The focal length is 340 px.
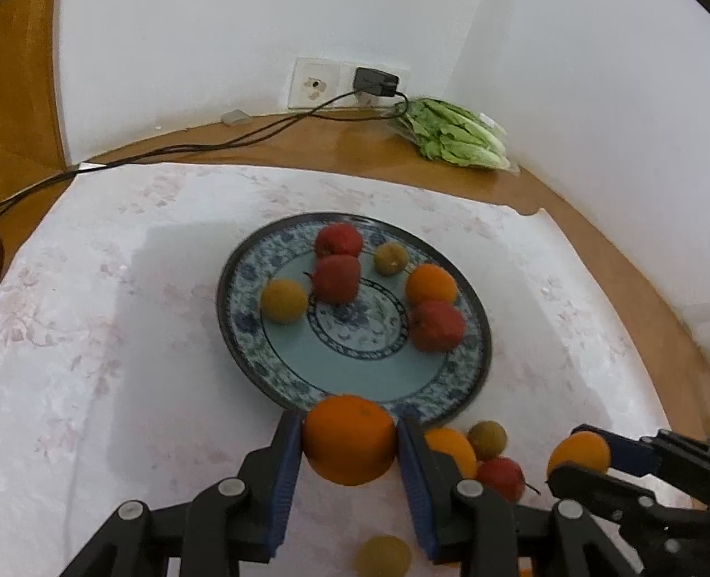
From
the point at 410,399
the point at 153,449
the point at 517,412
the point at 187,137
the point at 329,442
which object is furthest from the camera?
the point at 187,137

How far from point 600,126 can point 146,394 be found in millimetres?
781

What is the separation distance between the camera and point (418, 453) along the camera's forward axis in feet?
0.293

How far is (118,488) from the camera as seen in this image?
109mm

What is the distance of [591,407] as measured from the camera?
8.69 inches

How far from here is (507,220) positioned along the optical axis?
390mm

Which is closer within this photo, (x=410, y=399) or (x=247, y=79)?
(x=410, y=399)

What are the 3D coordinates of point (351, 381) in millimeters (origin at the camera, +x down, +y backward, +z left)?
(51, -182, 2)

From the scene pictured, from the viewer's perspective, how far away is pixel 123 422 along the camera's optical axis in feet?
0.434

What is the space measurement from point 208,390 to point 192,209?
17.0 cm

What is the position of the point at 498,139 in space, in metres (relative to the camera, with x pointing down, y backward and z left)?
(-0.266, -0.519, -0.249)

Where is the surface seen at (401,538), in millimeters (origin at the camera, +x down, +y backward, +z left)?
(119, -131, -24)

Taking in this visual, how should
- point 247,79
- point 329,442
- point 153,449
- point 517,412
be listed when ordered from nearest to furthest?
point 329,442, point 153,449, point 517,412, point 247,79

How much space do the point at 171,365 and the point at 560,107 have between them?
76.1 centimetres

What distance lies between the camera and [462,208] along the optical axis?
377 millimetres

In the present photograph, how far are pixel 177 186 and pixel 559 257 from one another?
428mm

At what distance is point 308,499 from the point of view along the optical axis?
0.443ft

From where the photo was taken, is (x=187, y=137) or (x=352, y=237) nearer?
(x=352, y=237)

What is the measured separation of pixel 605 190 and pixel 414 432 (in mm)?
690

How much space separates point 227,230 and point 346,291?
0.379 ft

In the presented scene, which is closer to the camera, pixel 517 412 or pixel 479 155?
pixel 517 412

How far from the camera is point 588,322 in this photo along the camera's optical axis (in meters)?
0.292

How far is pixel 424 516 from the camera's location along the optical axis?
0.228 feet
